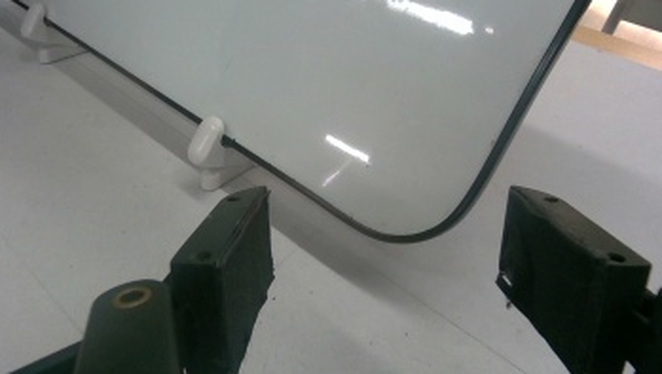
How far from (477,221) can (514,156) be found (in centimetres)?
6.0

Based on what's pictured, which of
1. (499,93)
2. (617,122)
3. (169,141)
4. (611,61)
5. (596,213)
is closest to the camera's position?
(499,93)

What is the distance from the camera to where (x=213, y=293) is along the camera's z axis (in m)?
0.070

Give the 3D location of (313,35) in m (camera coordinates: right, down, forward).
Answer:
(-0.007, -0.062, 0.168)

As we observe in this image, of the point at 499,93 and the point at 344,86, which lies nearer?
the point at 499,93

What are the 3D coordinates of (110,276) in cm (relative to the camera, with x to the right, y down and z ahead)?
(-8.8, 3.6, 16.9)

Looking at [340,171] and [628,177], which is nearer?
[340,171]

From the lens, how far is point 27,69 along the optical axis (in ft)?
0.894

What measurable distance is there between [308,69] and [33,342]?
5.59 inches

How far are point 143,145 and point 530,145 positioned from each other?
8.63 inches

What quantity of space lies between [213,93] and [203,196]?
4.9 centimetres

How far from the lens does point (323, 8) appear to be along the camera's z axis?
0.167 meters

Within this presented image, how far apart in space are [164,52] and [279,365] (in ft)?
0.521

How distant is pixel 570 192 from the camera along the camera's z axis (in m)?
0.213

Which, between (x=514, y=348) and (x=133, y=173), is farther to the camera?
(x=133, y=173)

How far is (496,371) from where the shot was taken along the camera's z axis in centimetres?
14.7

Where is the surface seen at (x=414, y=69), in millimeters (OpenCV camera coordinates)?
(30, -43, 149)

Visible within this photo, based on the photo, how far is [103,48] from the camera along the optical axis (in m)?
0.234

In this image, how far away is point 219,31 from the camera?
19.3 centimetres

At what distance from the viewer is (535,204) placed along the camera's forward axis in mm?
87

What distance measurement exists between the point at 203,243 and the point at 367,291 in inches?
4.12

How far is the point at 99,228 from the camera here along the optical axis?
186mm

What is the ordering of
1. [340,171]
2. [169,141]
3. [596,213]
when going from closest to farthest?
[340,171] → [596,213] → [169,141]
